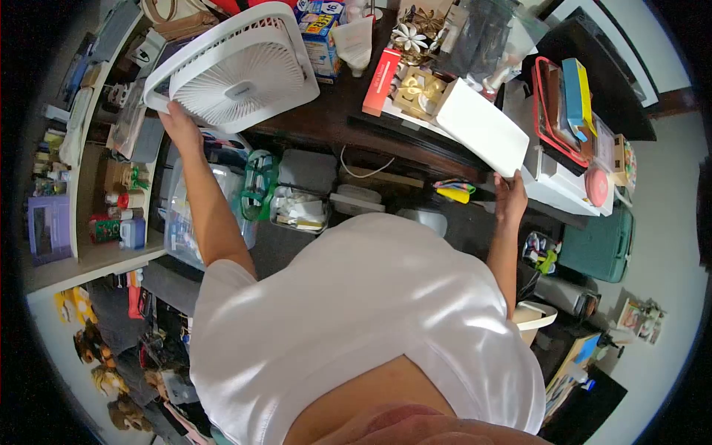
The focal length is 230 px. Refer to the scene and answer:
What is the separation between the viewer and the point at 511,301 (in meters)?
0.35

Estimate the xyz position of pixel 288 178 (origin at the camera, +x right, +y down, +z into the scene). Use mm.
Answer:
(-362, -161, 998)

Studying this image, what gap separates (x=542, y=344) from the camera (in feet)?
3.25

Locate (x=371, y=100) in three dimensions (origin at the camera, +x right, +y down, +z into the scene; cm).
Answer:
(0.9, -22.6, 41.5)

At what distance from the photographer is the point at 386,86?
414 mm

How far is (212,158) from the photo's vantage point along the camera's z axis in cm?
111.7

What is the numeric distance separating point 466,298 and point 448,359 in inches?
2.50

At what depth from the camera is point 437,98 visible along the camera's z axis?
1.401 ft

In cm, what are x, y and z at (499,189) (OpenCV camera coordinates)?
(28.5, -5.2, 43.4)

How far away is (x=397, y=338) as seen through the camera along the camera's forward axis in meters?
0.17

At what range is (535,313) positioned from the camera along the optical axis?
93.9cm

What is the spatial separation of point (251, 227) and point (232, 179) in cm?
34.8

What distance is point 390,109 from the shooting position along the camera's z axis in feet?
1.51

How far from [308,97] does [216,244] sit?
0.36 m

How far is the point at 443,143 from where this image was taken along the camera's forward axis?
0.48 m
